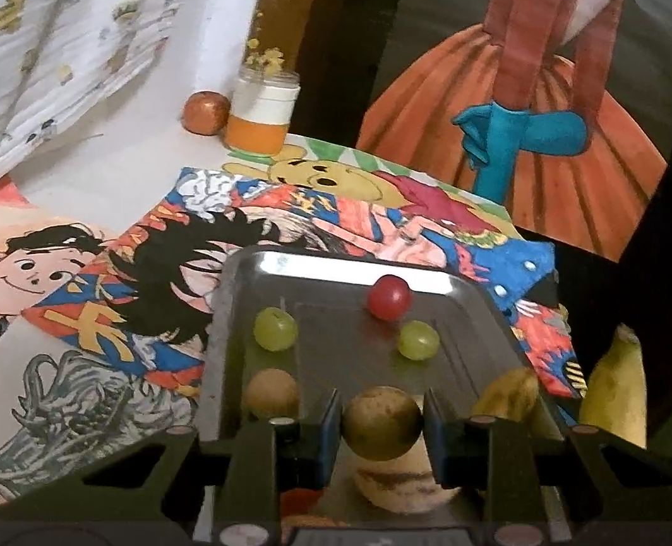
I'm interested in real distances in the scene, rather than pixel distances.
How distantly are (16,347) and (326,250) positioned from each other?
25.5 cm

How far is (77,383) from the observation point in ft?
0.678

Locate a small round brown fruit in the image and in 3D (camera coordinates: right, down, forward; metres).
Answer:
(381, 421), at (0.013, 0.043, 0.129)

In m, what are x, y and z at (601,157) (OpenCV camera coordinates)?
(0.500, -0.226, 0.769)

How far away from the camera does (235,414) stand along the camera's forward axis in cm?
22.0

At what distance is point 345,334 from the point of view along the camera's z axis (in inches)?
11.84

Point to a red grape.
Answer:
[388,296]

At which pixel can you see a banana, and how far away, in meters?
[507, 394], 0.230 meters

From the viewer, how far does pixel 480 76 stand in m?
0.755

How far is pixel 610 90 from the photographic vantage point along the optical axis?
708mm

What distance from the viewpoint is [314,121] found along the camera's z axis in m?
0.855

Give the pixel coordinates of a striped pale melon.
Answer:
(406, 485)

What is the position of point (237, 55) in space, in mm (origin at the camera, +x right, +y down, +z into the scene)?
(-148, -312, 616)

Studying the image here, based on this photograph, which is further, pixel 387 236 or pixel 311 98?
pixel 311 98

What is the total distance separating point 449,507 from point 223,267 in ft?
0.696

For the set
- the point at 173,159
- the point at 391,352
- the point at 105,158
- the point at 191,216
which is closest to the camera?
the point at 391,352

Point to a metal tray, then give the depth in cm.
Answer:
(352, 266), 35.8 cm

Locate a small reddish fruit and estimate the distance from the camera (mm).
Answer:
(204,112), 576 mm

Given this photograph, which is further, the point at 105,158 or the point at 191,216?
the point at 105,158

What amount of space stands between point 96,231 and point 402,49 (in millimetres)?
639

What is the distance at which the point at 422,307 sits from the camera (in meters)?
0.346

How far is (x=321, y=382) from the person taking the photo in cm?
25.9

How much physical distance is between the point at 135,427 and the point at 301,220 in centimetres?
25.1
